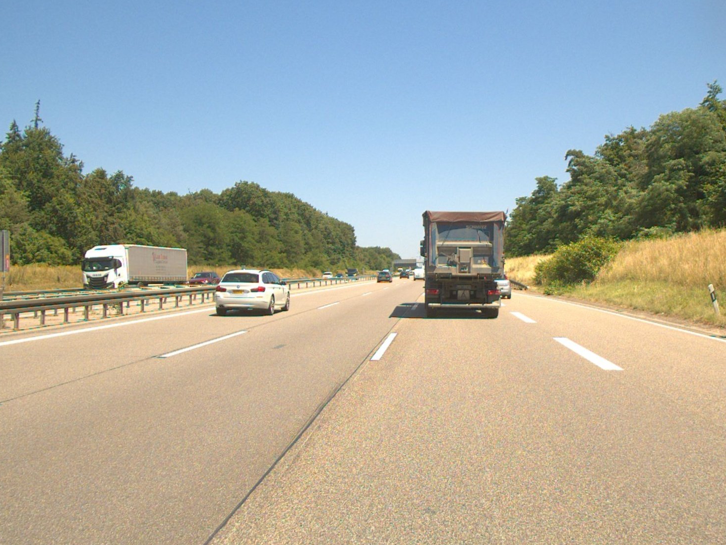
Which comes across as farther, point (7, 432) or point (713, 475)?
point (7, 432)

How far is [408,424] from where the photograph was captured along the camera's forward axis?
8.07m

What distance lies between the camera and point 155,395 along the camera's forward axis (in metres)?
10.1

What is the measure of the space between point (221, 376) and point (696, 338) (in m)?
11.6

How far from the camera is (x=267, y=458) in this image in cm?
675

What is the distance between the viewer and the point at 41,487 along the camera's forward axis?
5.95 m

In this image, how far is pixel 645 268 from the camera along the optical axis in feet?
125

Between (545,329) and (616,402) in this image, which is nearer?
(616,402)

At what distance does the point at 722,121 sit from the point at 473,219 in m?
55.3

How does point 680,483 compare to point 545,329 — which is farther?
point 545,329

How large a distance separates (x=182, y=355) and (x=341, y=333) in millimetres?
5494

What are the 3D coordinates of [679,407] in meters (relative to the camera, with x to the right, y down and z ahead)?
(3.58, 1.45, 8.86)

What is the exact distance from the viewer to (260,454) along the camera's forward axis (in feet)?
22.7

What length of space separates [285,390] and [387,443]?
3.48 metres

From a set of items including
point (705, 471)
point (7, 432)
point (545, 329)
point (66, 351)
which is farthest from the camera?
point (545, 329)

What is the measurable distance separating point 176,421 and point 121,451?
140 cm

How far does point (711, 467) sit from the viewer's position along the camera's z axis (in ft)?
20.3

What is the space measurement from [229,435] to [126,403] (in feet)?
8.04

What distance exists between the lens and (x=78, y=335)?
19.4 meters

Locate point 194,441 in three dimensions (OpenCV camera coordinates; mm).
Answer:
(-1513, 1447, 7342)

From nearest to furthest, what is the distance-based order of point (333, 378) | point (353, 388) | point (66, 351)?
point (353, 388) < point (333, 378) < point (66, 351)

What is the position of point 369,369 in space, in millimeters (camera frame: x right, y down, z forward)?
(105, 1452, 12650)

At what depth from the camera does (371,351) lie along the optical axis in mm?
15577
